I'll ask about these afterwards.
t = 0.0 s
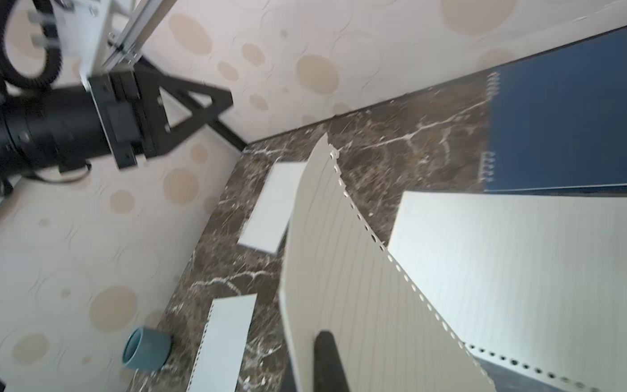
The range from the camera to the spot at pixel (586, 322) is 27.9 centimeters.
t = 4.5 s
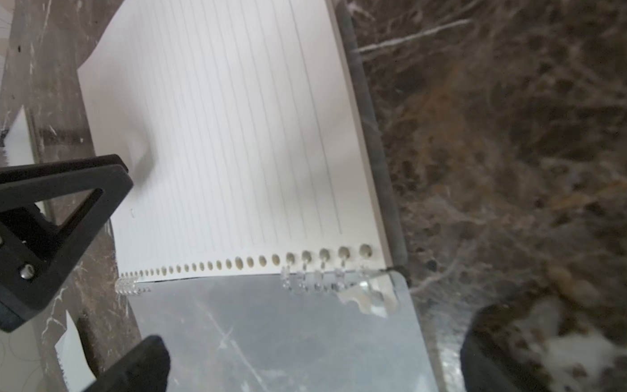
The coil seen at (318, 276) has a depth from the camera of 13.4 centimeters.
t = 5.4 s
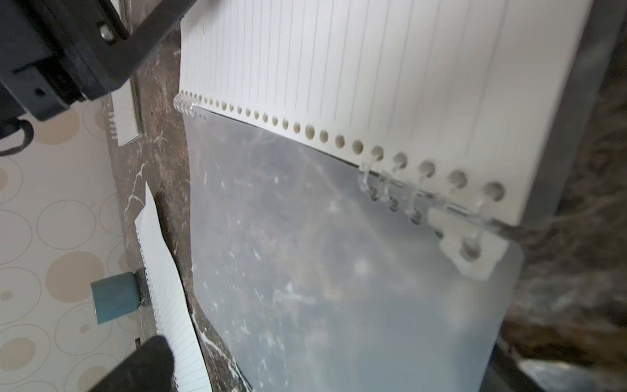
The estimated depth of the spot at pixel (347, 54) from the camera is 11.5 centimeters.
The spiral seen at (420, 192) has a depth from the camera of 10.2 centimeters.
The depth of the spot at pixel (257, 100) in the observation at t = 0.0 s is 82.1 centimeters.
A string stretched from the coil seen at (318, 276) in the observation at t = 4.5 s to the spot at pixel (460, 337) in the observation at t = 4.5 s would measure 5.7 centimeters.
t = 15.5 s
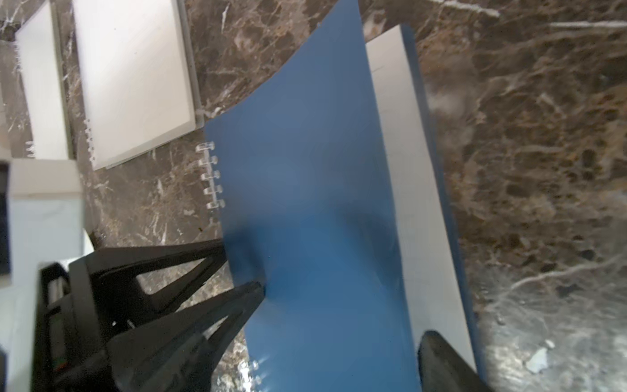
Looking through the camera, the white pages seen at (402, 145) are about 13.9 centimeters away.
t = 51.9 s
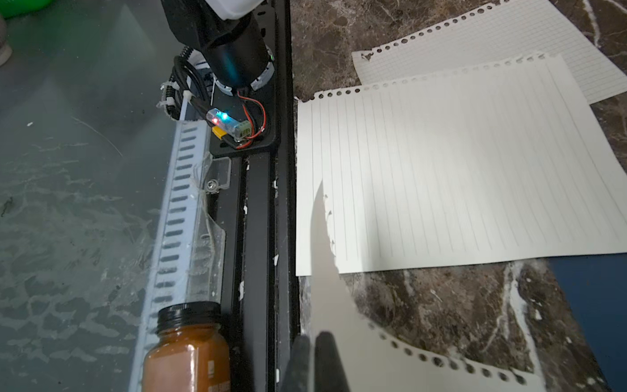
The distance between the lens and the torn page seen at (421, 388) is 19.9 centimeters.
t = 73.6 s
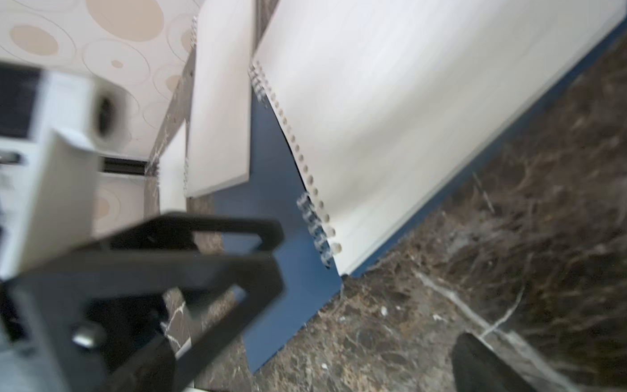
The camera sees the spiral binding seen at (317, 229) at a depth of 19.5 centimeters.
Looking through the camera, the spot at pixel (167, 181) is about 51.4 centimeters away.
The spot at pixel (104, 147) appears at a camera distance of 14.5 centimeters.
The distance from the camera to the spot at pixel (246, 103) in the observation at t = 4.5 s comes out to 14.0 centimeters.
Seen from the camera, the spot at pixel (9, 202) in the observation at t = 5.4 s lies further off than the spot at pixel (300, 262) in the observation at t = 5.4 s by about 45.9 centimeters.
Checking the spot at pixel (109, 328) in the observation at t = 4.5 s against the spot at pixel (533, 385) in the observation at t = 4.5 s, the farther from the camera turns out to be the spot at pixel (109, 328) in the observation at t = 4.5 s.
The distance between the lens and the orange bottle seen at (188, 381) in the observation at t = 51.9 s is 18.3 centimeters.
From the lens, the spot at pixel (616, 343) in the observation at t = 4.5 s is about 7.7 centimeters away.
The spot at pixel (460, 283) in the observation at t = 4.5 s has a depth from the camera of 9.8 centimeters.
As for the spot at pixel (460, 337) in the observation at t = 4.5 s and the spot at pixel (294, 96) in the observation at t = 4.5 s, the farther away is the spot at pixel (294, 96) in the observation at t = 4.5 s.
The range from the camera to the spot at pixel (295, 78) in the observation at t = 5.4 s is 14.1 centimeters.
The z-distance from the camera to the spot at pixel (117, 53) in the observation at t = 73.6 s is 51.4 centimeters.
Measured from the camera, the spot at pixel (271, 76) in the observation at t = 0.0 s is 72.8 centimeters away.
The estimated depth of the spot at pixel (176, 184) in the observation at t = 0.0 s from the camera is 89.0 centimeters.
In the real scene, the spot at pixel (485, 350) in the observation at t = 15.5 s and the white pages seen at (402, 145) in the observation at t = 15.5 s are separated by 8.9 centimeters, point to point.
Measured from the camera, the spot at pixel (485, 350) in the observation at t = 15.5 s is 13.1 centimeters away.
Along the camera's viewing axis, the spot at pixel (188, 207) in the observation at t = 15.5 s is 25.1 centimeters out.
